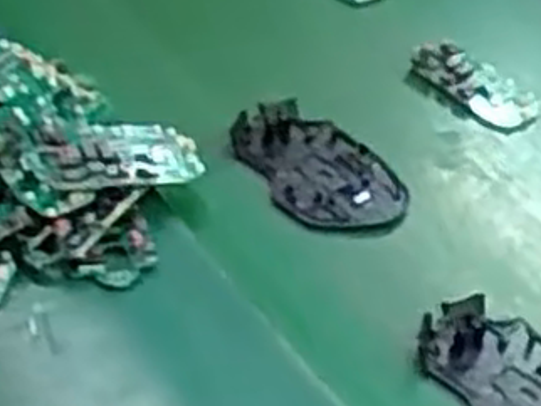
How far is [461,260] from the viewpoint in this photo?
2.214 feet

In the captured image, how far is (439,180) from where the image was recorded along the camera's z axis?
72.8 centimetres

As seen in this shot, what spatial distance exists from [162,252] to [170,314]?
0.04 m

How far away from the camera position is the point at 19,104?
2.124 feet

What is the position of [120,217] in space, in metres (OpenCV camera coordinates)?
(-0.079, 0.008, 0.644)

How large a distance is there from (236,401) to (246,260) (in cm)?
11.0

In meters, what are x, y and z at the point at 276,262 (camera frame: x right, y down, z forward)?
(0.003, 0.033, 0.664)

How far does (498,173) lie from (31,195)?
0.28m

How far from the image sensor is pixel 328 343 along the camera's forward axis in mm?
614

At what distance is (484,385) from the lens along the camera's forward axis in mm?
595

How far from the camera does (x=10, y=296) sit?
619 millimetres

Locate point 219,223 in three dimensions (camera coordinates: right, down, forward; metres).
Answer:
(-0.029, 0.012, 0.690)

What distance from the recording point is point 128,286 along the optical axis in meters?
0.63

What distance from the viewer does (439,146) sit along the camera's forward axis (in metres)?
0.75

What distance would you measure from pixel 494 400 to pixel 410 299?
0.07 metres

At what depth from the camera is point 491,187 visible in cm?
72.6

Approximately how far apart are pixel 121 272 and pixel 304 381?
119 mm

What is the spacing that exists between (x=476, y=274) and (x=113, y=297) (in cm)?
20.1
